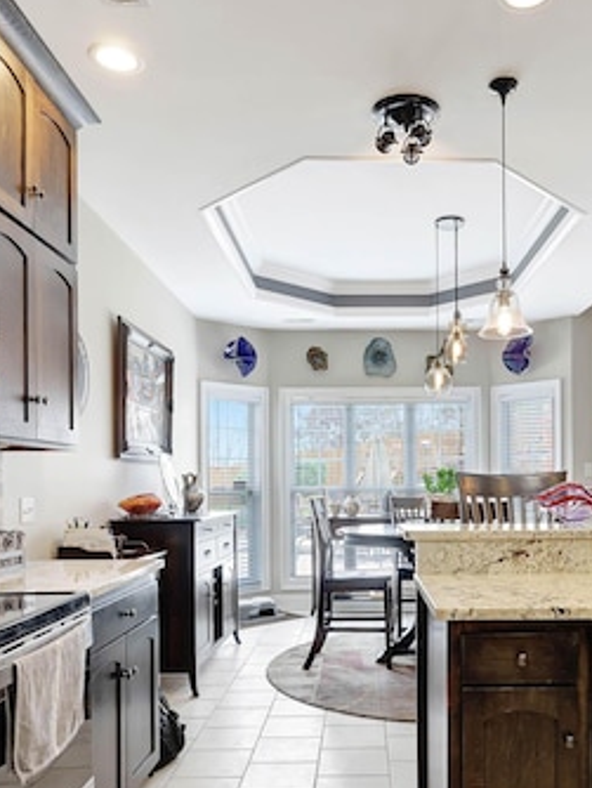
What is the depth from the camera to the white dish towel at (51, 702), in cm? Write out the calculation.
Edges: (86, 622), (22, 782)
Actual size across the view: about 41.8 cm
Size in pixels = sqrt((86 - 22)^2 + (782 - 622)^2) = 172 px
Focal length: about 710 px
Distance from the camera = focal length * actual size / size in pixels = 710 * 41.8 / 172 = 172.5 cm
